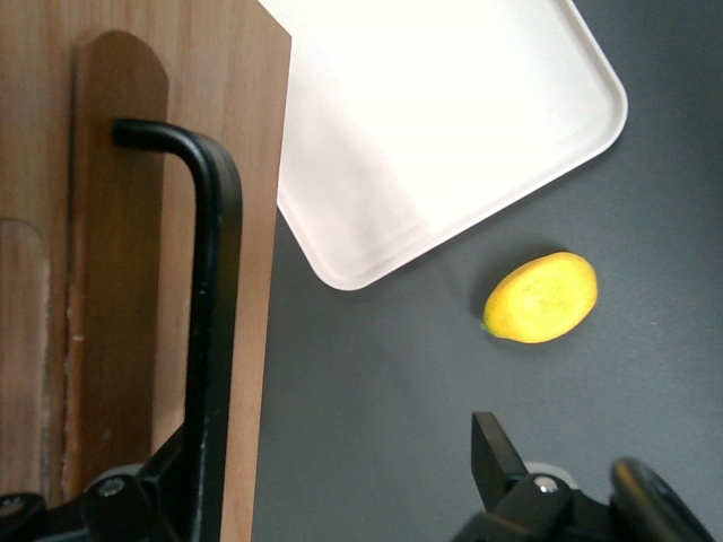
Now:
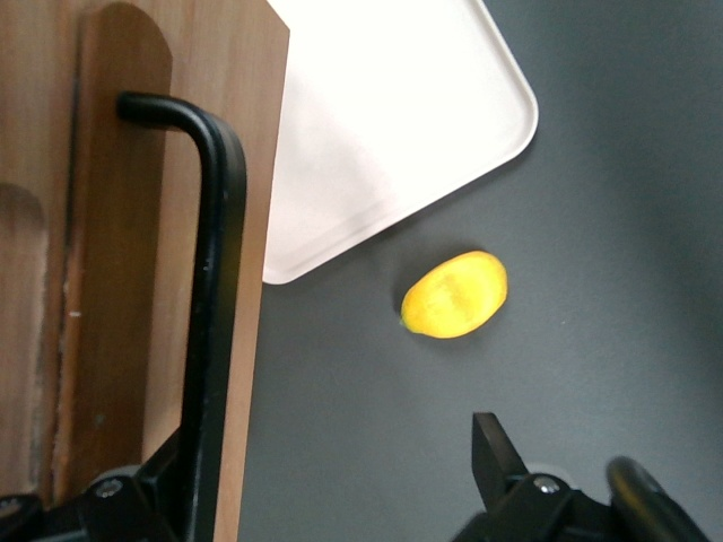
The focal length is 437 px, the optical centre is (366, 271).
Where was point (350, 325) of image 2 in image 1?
[425, 330]
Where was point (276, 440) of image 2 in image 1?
[350, 446]
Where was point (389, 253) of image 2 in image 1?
[465, 256]
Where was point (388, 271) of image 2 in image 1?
[464, 274]
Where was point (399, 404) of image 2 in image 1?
[478, 409]
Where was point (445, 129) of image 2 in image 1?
[525, 125]
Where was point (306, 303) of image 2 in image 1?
[379, 308]
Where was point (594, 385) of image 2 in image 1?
[689, 388]
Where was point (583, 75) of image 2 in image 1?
[677, 61]
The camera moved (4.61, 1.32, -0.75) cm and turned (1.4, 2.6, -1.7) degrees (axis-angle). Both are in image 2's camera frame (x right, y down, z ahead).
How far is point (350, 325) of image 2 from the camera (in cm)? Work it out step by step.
Match in image 1: (425, 330)
Lens distortion: small
Corrected for the turn = (425, 330) rotated by (-1.4, -2.6, 1.7) degrees = (403, 342)
Shift in x = 403 - 350 = 53 px
Pixels from centre = 403 - 366 = 37 px
Depth = (focal length × move right - pixels from centre × move ahead) / shift = (437 × 4.61 - 37 × (-0.75)) / 53 = (2014.57 - (-27.75)) / 53 = 2042.32 / 53 = 38.5 cm
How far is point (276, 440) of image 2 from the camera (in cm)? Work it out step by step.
Match in image 1: (350, 446)
Lens distortion: small
Corrected for the turn = (350, 446) rotated by (-1.4, -2.6, 1.7) degrees = (324, 458)
Shift in x = 324 - 276 = 48 px
Pixels from centre = 324 - 366 = -42 px
Depth = (focal length × move right - pixels from centre × move ahead) / shift = (437 × 4.61 - (-42) × (-0.75)) / 48 = (2014.57 - 31.5) / 48 = 1983.07 / 48 = 41.3 cm
